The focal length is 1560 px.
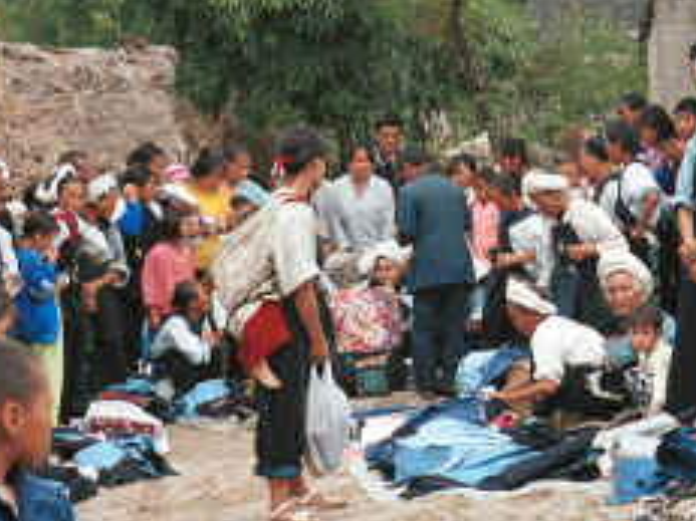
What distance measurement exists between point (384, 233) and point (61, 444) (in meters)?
3.80

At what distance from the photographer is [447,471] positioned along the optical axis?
792 cm

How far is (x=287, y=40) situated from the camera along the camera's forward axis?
21760 mm

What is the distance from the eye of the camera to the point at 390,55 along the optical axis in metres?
22.2

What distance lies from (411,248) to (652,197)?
6.88 ft

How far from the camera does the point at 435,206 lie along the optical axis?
10.4 metres

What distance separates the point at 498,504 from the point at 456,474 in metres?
0.78

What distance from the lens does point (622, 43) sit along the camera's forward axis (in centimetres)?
2741

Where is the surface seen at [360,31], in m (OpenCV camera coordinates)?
(0.18, -3.22, 21.99)

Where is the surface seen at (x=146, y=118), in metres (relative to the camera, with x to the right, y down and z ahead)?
(-2.45, -1.73, 19.26)

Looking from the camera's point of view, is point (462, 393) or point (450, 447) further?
point (462, 393)

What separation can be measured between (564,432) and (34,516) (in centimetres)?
555

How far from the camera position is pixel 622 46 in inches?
1074

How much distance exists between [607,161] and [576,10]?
17.8 metres

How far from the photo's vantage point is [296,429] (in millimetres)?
7060

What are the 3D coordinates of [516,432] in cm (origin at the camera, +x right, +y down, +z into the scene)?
(92, 93, 840)

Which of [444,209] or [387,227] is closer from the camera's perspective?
[444,209]

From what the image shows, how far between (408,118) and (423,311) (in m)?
12.4

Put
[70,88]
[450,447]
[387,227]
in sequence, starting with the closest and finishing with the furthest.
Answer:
[450,447], [387,227], [70,88]

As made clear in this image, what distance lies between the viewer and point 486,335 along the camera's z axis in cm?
1083

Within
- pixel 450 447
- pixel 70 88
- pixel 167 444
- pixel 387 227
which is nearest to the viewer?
pixel 450 447

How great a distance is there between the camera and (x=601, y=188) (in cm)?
1018

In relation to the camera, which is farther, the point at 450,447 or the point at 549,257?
the point at 549,257
